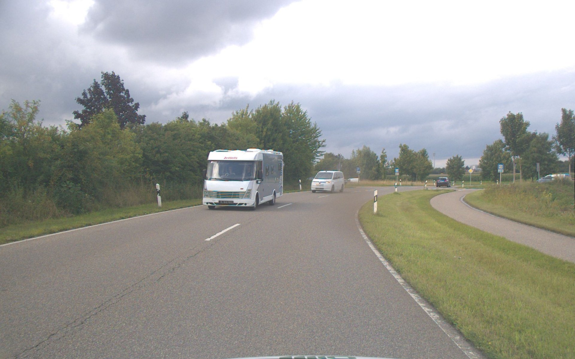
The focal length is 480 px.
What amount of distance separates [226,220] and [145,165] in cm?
1280

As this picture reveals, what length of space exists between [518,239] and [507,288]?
6.81 m

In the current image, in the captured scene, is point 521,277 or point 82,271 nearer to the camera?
point 82,271

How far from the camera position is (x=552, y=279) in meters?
7.60

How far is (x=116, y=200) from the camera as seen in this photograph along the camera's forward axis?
2091cm

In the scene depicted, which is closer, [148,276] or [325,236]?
[148,276]

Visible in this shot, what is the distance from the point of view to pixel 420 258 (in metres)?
8.76

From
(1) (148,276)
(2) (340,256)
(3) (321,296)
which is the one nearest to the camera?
(3) (321,296)

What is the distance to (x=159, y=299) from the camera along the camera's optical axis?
588 centimetres

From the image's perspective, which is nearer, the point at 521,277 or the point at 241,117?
the point at 521,277

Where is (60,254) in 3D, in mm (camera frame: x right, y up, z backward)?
(-4180, -1347, -8744)

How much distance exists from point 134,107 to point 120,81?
2370 millimetres

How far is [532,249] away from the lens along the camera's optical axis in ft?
35.2

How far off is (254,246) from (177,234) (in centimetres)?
274

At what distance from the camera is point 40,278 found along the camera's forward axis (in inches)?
267

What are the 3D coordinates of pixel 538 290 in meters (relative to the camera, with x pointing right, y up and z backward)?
(3.59, -1.58, -7.04)

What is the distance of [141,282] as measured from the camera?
6.77 metres

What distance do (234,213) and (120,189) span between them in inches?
258

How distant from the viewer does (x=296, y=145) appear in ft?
171

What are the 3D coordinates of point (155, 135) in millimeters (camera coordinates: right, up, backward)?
(-7918, 2286, -27994)

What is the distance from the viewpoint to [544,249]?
10.8m

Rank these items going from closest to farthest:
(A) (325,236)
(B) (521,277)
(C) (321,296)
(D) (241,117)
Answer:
(C) (321,296)
(B) (521,277)
(A) (325,236)
(D) (241,117)

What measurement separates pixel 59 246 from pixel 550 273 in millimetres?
9249
